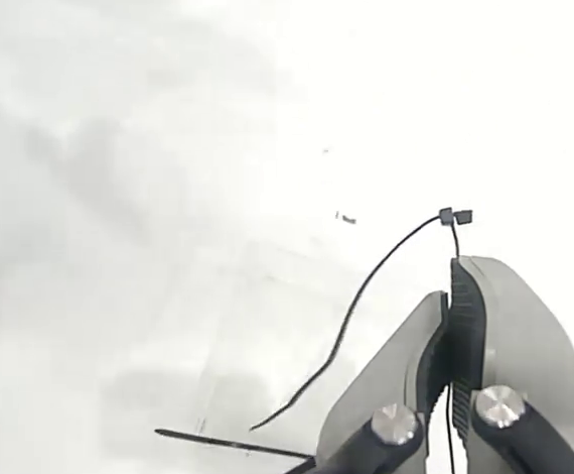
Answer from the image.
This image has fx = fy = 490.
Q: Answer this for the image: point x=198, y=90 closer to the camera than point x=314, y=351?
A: No.
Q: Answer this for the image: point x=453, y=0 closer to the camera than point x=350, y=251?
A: No.
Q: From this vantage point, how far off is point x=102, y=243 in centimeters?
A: 26.9
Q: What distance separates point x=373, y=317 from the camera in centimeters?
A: 26.4
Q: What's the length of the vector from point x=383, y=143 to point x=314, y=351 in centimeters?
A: 13.5
